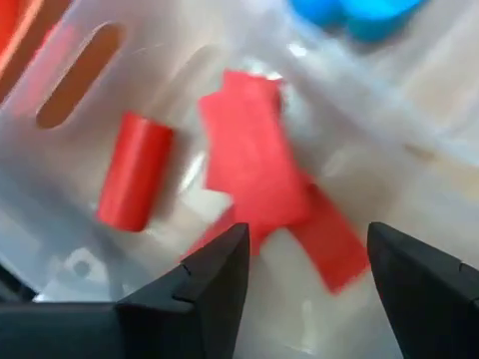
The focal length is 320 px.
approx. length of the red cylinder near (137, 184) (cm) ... 7
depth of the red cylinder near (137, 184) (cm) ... 19
